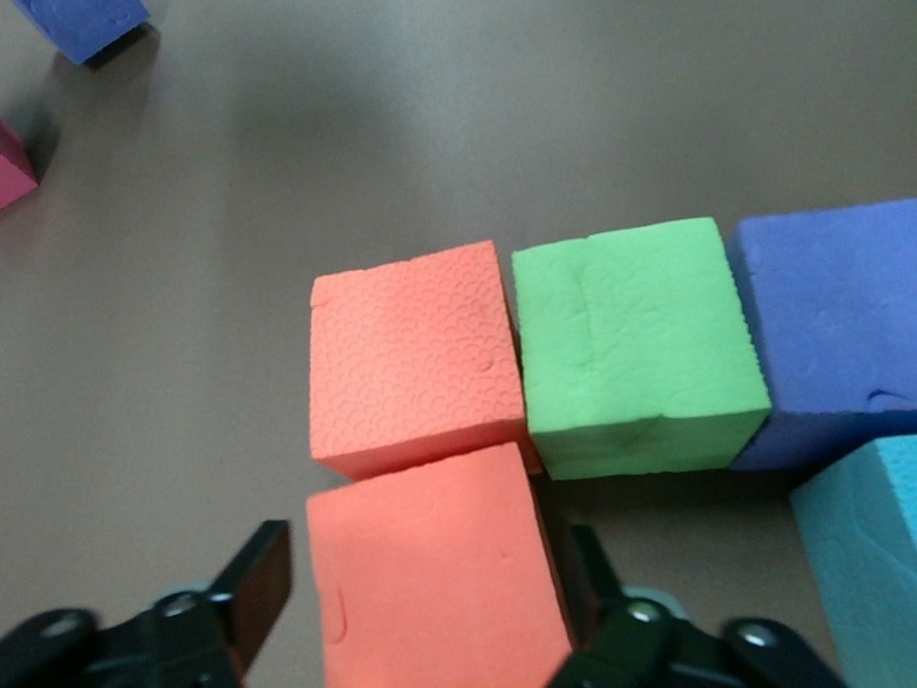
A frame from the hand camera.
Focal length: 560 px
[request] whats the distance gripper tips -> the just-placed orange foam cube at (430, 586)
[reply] The just-placed orange foam cube at (430, 586) is 0.033 metres away.
